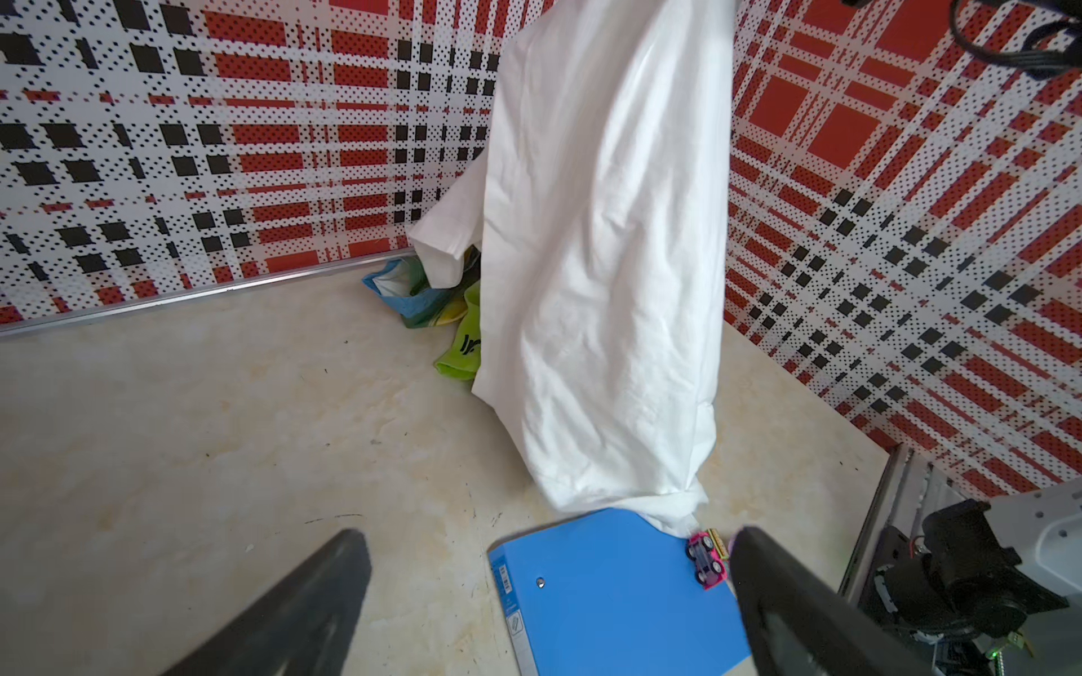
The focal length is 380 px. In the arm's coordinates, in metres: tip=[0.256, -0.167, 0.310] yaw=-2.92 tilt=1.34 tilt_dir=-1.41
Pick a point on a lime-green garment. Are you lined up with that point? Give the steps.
Lime-green garment: pixel (460, 362)
Where the gripper would land, going straight down: below the picture
Gap right in the picture ≈ -0.049 m
Gap up in the picture ≈ 0.321 m
Picture right, in the arm's axes = (cos(yaw), sin(yaw)) = (cos(-2.92), sin(-2.92)) = (-0.976, -0.220)
Picture up, in the arm's axes = (-sin(yaw), cos(yaw)) = (0.220, -0.976)
Move = gap right × picture right + gap up × picture up = -0.049 × (-0.976, -0.220) + 0.321 × (0.220, -0.976) = (0.118, -0.303) m
Goal = tip + move = (0.256, -0.167) + (0.118, -0.303) = (0.374, -0.470) m
Distance to move = √(0.118² + (-0.303)²) = 0.325 m
Lined up (within 0.02 m)? 0.325 ≥ 0.02, so no
